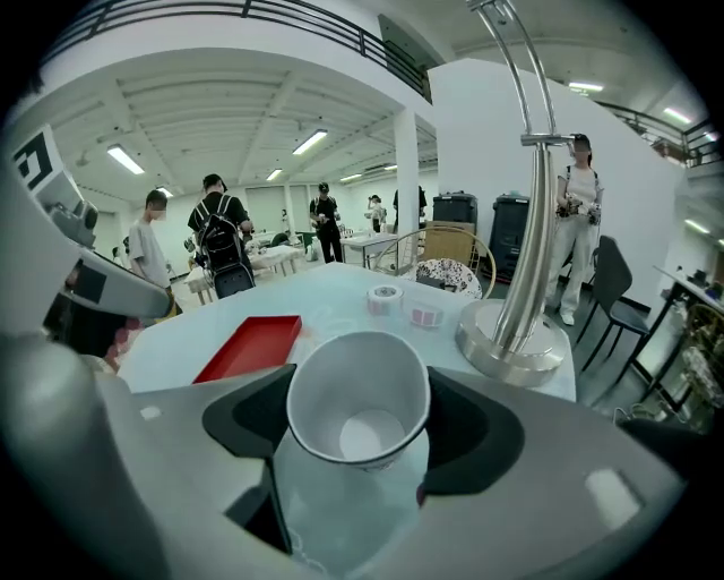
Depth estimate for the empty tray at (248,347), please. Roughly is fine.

Around 0.2 m

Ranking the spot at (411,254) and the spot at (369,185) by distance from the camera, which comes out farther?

The spot at (369,185)

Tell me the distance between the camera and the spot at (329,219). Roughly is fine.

Around 2.7 m

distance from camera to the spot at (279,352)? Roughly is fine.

Around 0.2 m

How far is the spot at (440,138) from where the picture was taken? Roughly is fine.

Around 2.2 m

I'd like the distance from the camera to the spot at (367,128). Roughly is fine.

Around 2.7 m

